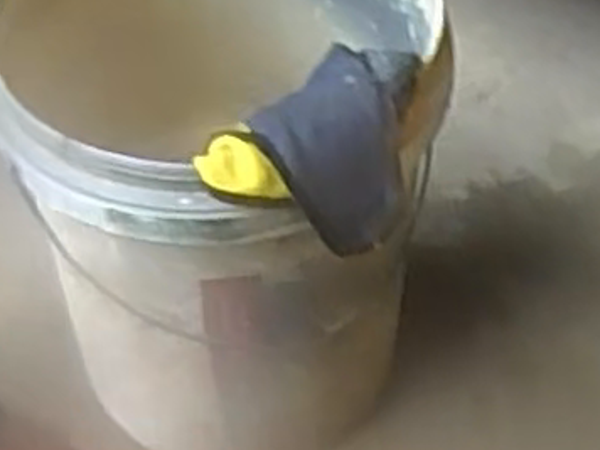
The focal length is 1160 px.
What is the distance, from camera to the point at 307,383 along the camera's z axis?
2.906 feet

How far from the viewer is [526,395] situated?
98.2 cm

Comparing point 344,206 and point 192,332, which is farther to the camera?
point 192,332

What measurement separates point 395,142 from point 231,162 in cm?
9.5

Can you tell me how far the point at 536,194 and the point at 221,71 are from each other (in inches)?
14.03

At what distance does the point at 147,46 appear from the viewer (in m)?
0.930

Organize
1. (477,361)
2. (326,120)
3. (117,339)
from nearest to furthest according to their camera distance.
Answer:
(326,120)
(117,339)
(477,361)

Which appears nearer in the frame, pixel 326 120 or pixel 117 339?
pixel 326 120

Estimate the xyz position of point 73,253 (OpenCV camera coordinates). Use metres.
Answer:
(-0.150, 0.019, 0.758)

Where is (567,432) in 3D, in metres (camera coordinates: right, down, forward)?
(0.210, 0.164, 0.962)

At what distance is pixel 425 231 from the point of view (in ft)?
3.717

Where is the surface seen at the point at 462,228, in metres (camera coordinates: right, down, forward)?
(0.153, 0.003, 1.131)

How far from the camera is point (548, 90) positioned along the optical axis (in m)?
1.219

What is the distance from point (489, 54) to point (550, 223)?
0.811 feet

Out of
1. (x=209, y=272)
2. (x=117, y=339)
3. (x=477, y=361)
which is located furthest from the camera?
(x=477, y=361)

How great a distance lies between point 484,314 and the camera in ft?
3.314

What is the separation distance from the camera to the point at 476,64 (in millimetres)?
1252

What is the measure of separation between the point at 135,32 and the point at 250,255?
11.02 inches

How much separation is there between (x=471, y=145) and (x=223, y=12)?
34.8 cm

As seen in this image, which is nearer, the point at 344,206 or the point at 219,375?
the point at 344,206

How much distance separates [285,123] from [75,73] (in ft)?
1.106

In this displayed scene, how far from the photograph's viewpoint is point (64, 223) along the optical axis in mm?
751

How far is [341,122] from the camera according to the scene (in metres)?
0.659
